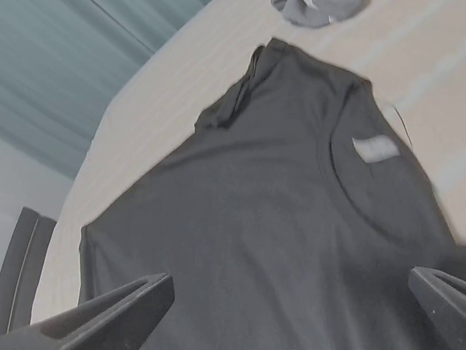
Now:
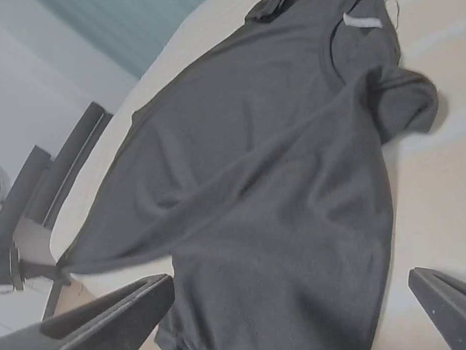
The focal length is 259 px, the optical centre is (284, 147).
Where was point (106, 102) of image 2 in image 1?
[39, 207]
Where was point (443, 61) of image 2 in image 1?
out of view
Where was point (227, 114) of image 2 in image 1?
[224, 270]
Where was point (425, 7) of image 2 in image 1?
[432, 114]
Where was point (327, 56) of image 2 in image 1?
[340, 193]
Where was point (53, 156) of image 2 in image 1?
out of view
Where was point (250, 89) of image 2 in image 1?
[244, 234]
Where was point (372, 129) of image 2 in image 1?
hidden
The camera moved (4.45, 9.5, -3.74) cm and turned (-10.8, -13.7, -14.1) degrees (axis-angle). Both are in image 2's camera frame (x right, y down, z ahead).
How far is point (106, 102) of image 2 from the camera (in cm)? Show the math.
In image 1: (39, 207)
Lens distortion: too large to triangulate
Depth by eye ≈ 213.8 cm
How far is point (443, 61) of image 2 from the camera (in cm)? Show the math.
In image 1: out of view, so can't triangulate
Depth by eye ≈ 14.9 cm
